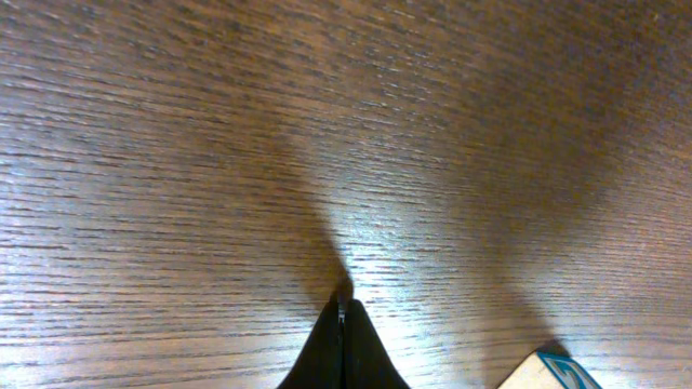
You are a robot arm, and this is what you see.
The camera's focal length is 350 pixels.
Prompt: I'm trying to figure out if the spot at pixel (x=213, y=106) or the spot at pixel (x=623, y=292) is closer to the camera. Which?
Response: The spot at pixel (x=213, y=106).

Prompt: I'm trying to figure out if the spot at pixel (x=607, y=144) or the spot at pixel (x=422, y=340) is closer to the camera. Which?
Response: The spot at pixel (x=607, y=144).

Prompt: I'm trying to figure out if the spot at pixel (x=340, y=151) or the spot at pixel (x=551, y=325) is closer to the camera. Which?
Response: The spot at pixel (x=340, y=151).

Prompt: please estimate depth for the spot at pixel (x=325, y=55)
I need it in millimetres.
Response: About 65 mm.

